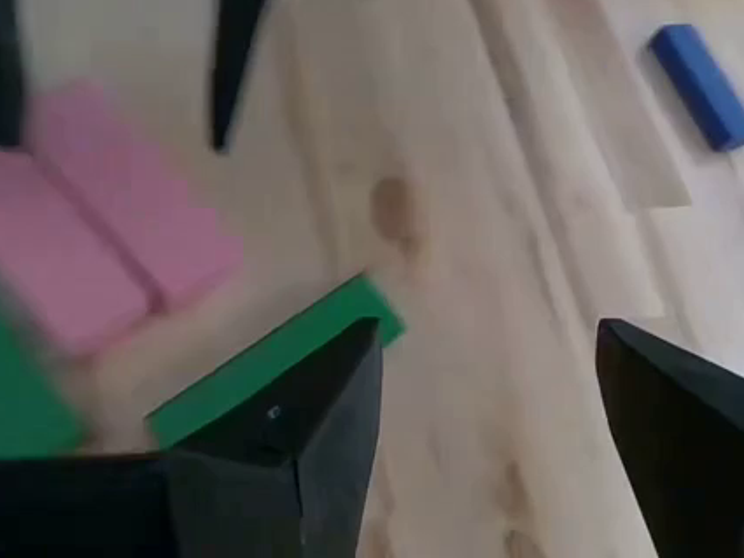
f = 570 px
Input: Please say which is closer to the gripper's fingertips: the blue block located at <729, 128> or the green block located at <352, 303>.
Output: green block
Input: Imagine the robot picked up the pink block located at <107, 165> and placed it at the blue block located at <729, 128>. Would it have moved the object closer to the camera or farther from the camera?
Output: farther
Input: The green block located at <352, 303> is where the pink block located at <107, 165> has to end up. Which way does it move, left or right?
Output: right
Input: what vertical direction in the picture gets the gripper closer to the pink block located at <107, 165>, down or up?
Output: up
